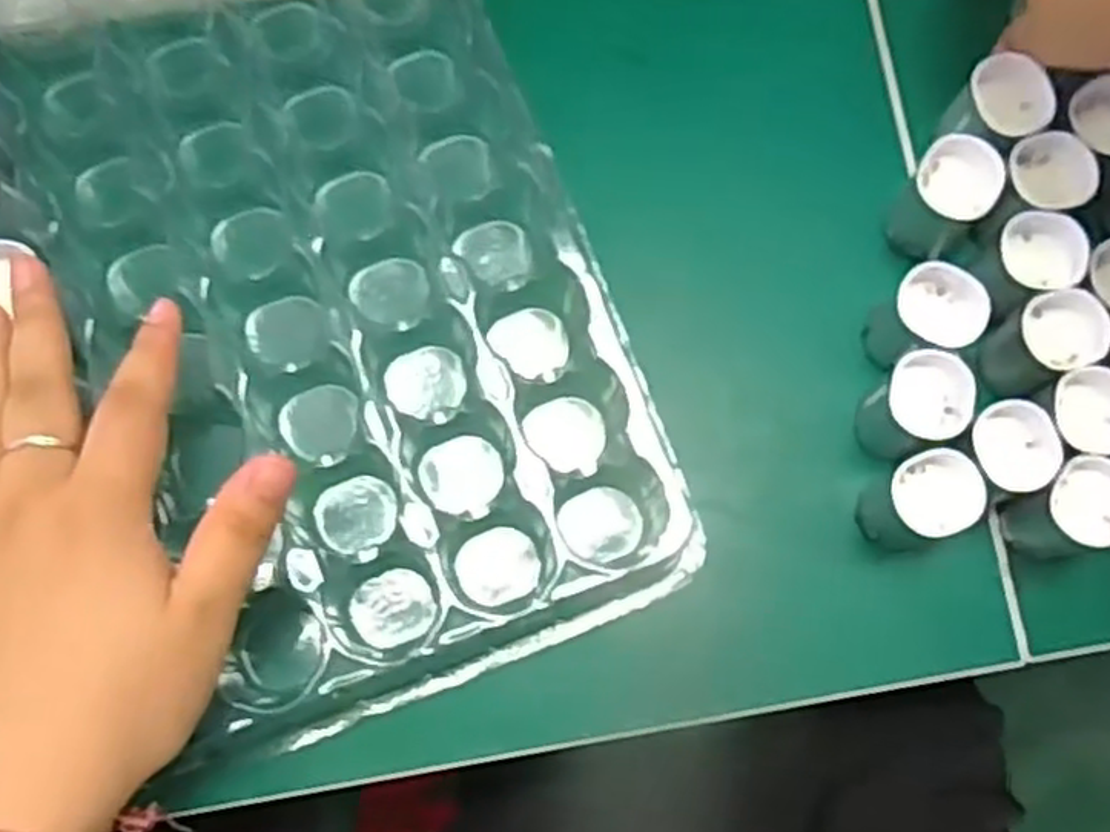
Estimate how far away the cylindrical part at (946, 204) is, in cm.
37.1
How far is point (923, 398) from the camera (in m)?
0.347
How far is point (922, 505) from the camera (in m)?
0.343
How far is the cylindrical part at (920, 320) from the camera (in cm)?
36.5
